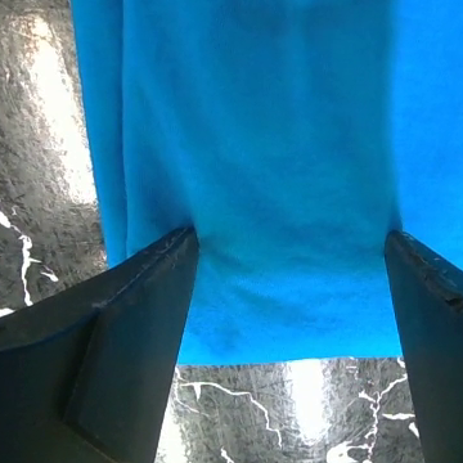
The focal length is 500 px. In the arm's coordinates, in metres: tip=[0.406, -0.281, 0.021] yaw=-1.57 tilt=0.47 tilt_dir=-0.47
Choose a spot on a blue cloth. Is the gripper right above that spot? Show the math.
Blue cloth: at (333, 55)
Spot straight below the gripper: (287, 242)
Gap right in the picture ≈ 0.011 m
Gap up in the picture ≈ 0.056 m
Picture right, in the arm's axes = (cos(yaw), sin(yaw)) = (cos(-1.57), sin(-1.57)) = (0.001, -1.000)
Picture up, in the arm's axes = (-sin(yaw), cos(yaw)) = (1.000, 0.001)
Move = gap right × picture right + gap up × picture up = 0.011 × (0.001, -1.000) + 0.056 × (1.000, 0.001) = (0.056, -0.011) m
Goal = tip + move = (0.406, -0.281) + (0.056, -0.011) = (0.462, -0.292) m
Length of the move = √(0.056² + (-0.011)²) = 0.057 m
Lined up (within 0.02 m)? 0.057 ≥ 0.02, so no
